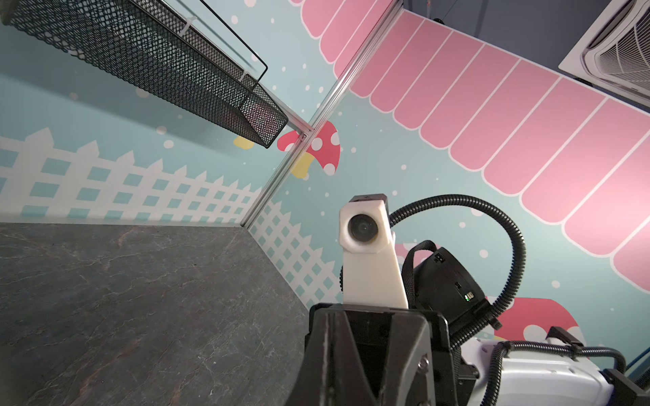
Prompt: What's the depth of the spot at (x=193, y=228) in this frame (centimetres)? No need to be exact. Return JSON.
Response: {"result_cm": 67}

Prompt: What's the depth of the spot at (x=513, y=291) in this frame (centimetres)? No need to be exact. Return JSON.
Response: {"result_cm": 17}

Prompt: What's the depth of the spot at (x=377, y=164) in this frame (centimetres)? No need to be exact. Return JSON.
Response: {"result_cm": 75}

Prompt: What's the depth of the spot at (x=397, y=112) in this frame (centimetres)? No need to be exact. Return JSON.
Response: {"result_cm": 74}

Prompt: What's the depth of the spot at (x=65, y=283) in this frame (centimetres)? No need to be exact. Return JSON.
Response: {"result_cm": 37}

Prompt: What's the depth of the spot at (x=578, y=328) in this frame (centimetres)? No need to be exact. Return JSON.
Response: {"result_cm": 51}

